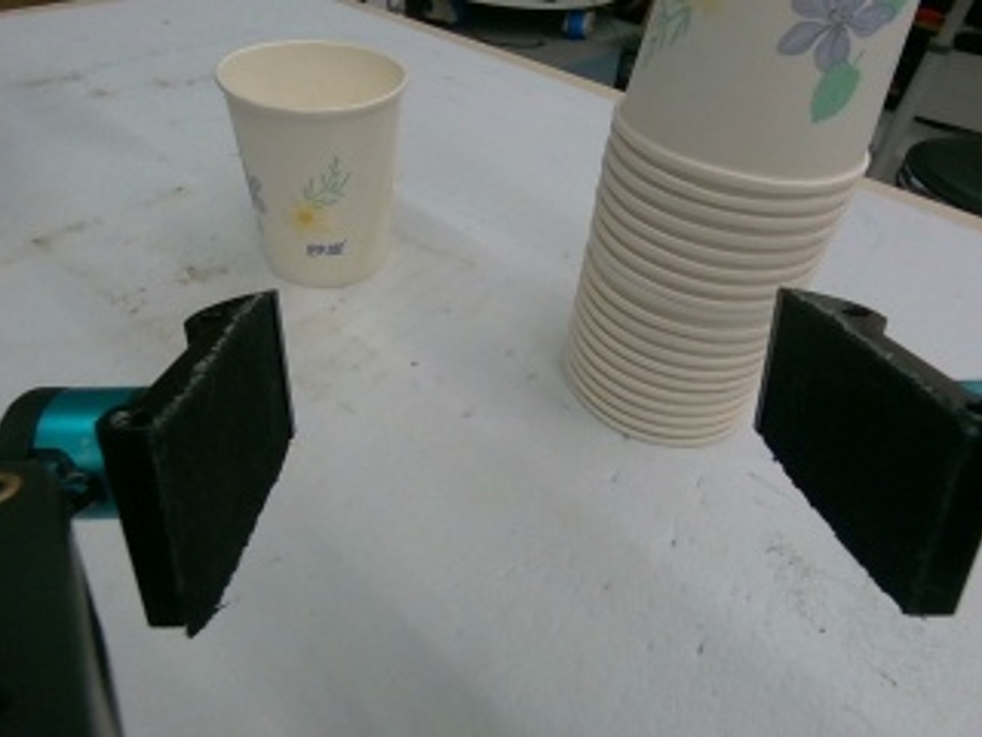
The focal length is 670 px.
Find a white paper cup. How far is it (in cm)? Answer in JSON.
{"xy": [311, 90], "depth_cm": 27.9}
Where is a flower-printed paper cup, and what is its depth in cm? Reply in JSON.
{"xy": [762, 75], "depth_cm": 15.5}
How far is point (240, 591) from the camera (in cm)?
18.0
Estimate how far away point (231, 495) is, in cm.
8.6
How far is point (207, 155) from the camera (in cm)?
36.5
